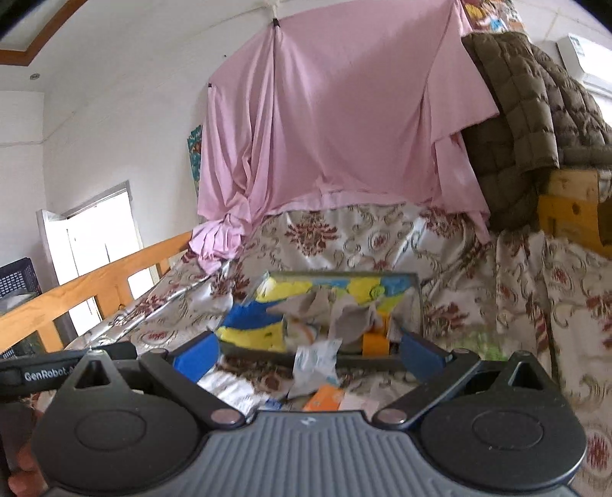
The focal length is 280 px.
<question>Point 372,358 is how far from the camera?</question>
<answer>~38.8 centimeters</answer>
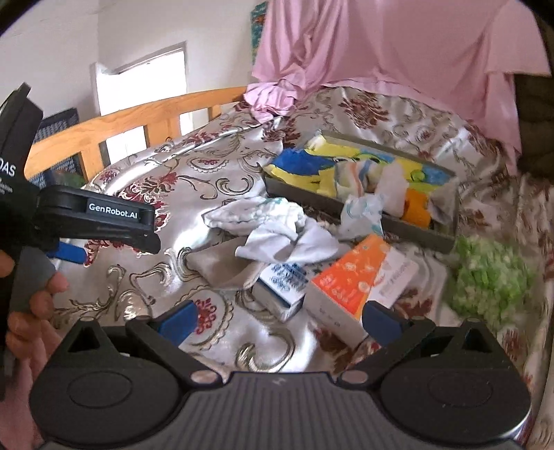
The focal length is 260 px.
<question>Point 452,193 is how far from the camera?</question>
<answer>~34.8 centimeters</answer>
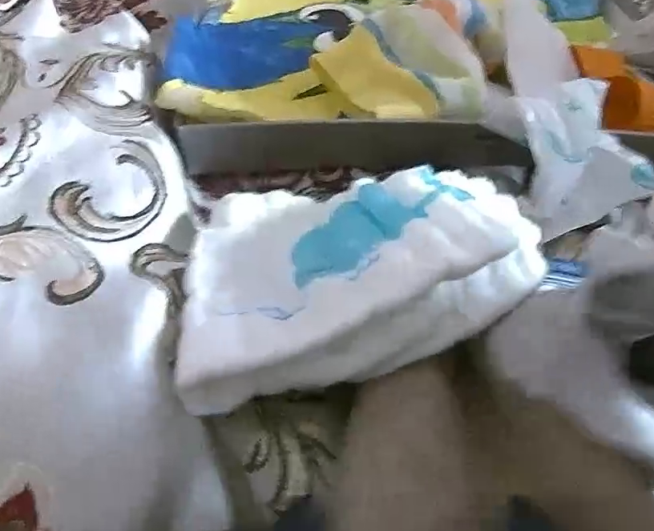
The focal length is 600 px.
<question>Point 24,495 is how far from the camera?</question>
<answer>~12.1 centimeters</answer>
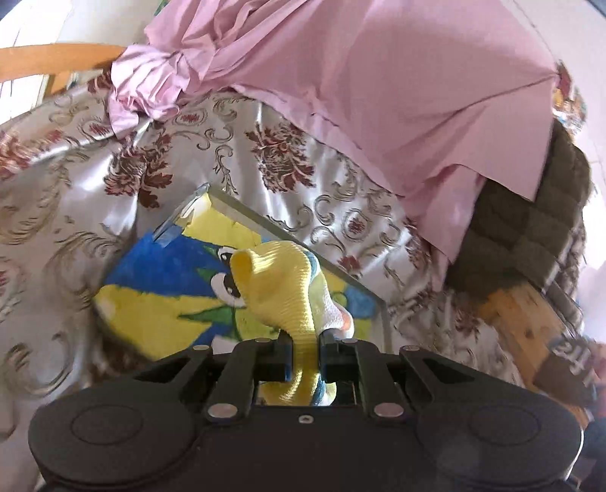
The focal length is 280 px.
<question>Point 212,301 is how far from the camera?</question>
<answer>~30.8 centimeters</answer>
